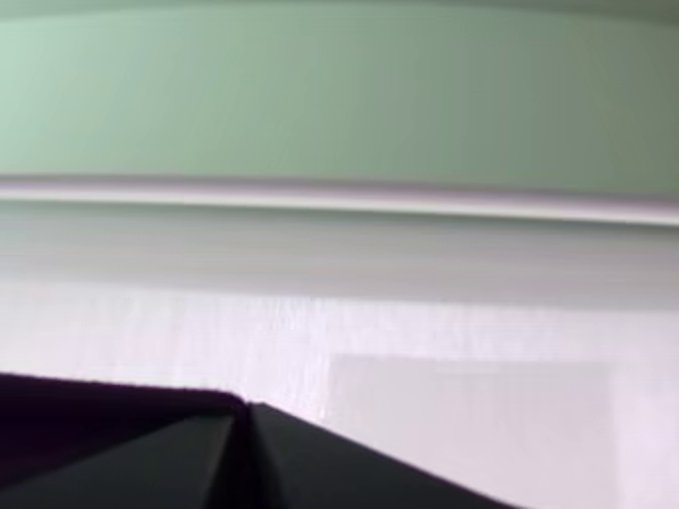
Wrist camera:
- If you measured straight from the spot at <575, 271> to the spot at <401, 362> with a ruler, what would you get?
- Best guess: 24.5 cm.
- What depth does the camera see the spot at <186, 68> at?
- Estimated at 96.0 cm.
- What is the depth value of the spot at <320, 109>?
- That's 90.5 cm.
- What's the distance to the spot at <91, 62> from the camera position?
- The camera is 98.0 cm from the spot at <91, 62>.
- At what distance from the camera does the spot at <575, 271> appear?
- I'd estimate 78.4 cm.
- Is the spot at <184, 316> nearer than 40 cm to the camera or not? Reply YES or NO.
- NO.
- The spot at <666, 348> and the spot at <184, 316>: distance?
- That's roughly 56.0 cm.
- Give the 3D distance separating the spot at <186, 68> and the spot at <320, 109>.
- I'd say 22.2 cm.
